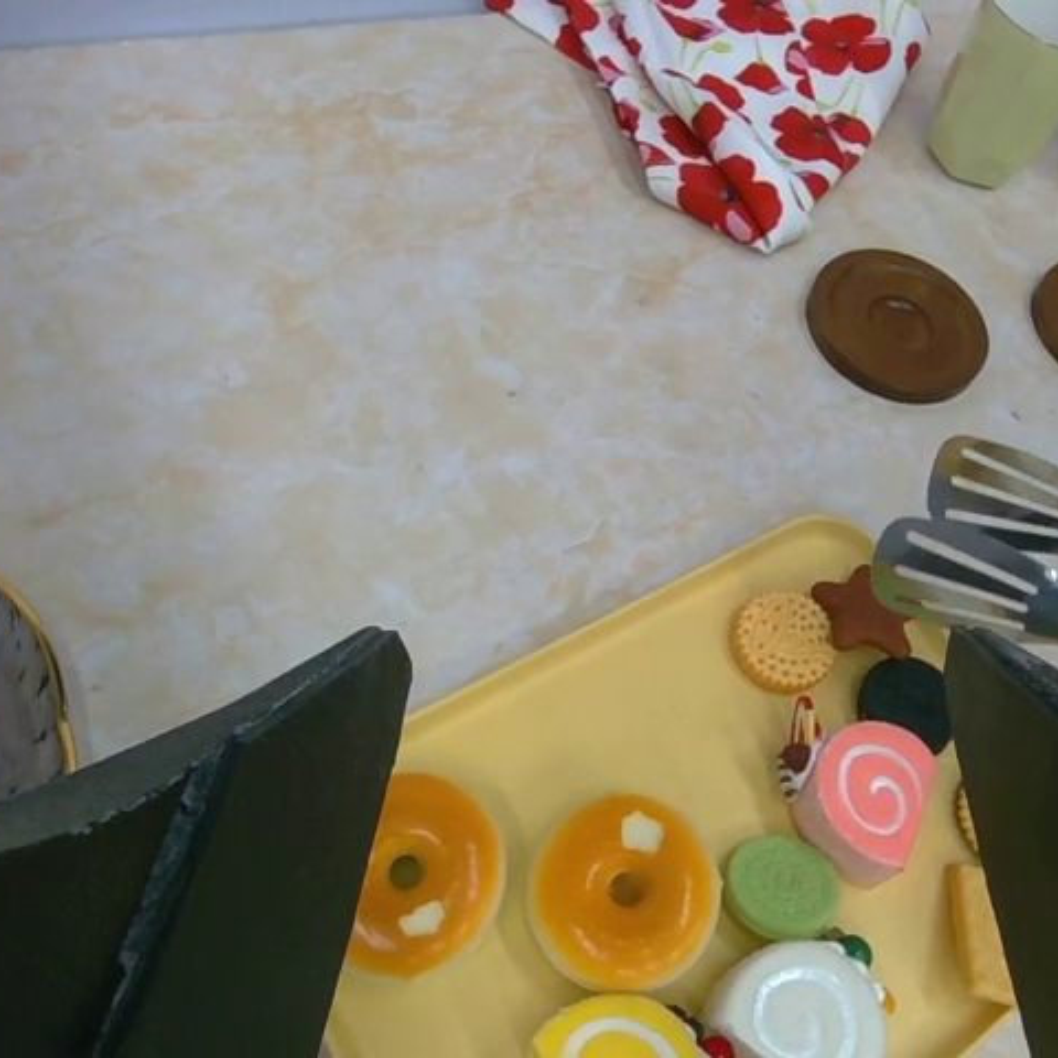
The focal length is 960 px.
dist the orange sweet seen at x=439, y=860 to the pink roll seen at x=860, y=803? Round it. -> 16 cm
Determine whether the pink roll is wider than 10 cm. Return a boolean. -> False
